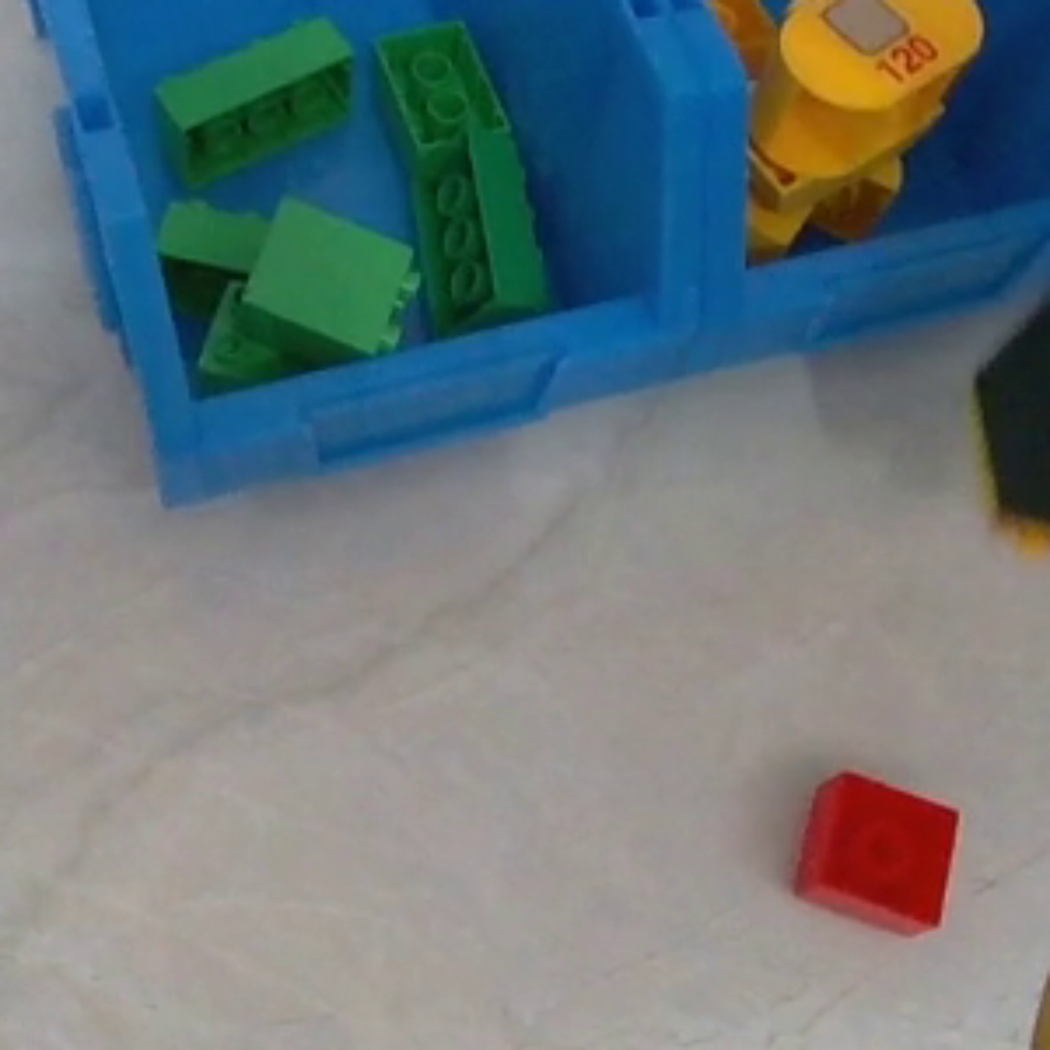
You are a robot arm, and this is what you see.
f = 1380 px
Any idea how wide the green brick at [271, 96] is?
~0.034 meters.
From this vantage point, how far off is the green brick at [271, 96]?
~0.434 meters.
